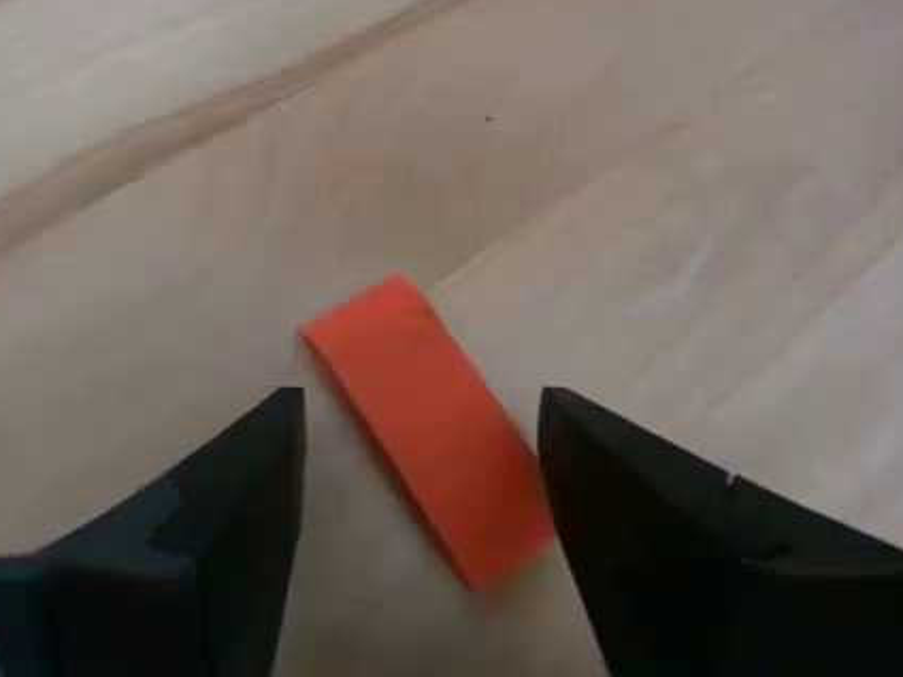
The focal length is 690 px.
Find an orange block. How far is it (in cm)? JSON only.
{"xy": [427, 407], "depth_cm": 10.7}
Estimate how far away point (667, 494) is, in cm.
7.0
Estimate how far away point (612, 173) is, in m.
0.130
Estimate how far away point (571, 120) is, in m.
0.133
